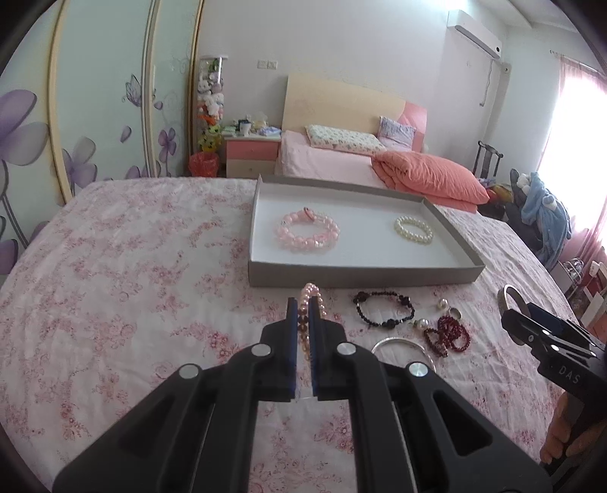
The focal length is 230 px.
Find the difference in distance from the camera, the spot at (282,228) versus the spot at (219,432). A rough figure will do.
It's 0.25 m deeper.
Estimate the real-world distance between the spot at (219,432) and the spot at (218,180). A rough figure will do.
The distance is about 0.42 m.
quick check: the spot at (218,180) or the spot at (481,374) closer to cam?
The spot at (481,374) is nearer the lens.
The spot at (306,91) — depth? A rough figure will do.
The camera is 1.73 m from the spot at (306,91).
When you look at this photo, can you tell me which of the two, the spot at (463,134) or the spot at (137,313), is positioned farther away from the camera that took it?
My answer is the spot at (463,134).
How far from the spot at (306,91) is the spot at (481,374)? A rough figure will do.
About 2.19 m.
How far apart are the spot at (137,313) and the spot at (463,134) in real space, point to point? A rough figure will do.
Somewhere around 3.23 m.
